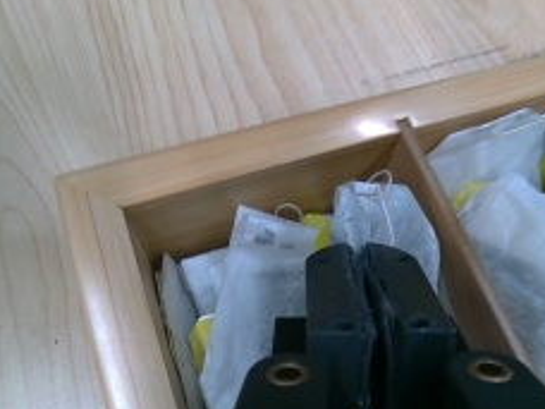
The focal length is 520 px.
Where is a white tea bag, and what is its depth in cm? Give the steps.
Location: (381, 216)
Endpoints: (334, 198), (439, 245)
Size in pixels = √((439 - 334)² + (245 - 198)²) = 115 px
True size ≈ 2.3 cm
Distance from the camera = focal length × true size / size in pixels = 520 × 2.3 / 115 = 10.4 cm
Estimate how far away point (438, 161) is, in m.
0.136
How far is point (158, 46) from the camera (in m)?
0.220
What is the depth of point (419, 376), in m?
0.075
